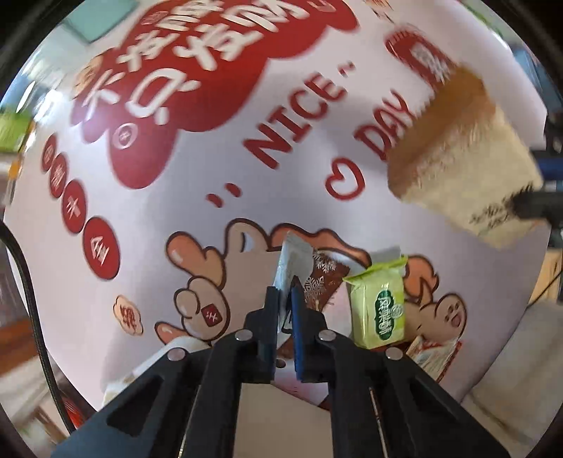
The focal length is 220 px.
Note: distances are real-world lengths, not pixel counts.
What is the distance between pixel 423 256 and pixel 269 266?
0.115 metres

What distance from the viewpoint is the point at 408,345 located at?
14.2 centimetres

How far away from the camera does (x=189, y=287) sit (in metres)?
0.143

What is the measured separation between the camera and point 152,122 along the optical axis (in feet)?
0.447

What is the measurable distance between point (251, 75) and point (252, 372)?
0.186m

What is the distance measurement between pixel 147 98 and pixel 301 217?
0.563ft

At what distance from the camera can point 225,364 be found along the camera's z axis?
62 mm

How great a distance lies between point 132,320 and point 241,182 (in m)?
0.150

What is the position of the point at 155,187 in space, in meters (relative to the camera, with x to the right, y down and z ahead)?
(-0.093, -0.038, 0.139)

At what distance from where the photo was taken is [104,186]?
0.140m

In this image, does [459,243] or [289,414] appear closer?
[289,414]

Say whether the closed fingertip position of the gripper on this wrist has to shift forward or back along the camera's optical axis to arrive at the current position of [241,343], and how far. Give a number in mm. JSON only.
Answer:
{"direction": "back", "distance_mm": 56}

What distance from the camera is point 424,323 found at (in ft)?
0.461

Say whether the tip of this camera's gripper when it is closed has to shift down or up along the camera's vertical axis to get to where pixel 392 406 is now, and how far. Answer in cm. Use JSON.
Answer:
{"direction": "down", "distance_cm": 1.7}

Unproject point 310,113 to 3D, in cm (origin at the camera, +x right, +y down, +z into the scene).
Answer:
(2.1, -8.8, 13.4)

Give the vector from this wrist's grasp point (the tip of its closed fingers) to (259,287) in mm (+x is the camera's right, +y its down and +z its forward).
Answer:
(-13, -2, 11)

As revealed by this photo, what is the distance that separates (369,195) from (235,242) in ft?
0.311

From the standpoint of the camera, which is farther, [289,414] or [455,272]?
[455,272]

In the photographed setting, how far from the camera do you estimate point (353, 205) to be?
0.137 metres

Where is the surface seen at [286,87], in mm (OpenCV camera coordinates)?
(5, -112, 132)

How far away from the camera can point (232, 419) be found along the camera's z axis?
1.65 inches

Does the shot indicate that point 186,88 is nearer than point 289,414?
No

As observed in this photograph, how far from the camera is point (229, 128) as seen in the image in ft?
0.445

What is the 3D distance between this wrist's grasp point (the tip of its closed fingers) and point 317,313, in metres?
0.038

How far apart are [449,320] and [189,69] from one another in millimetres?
319
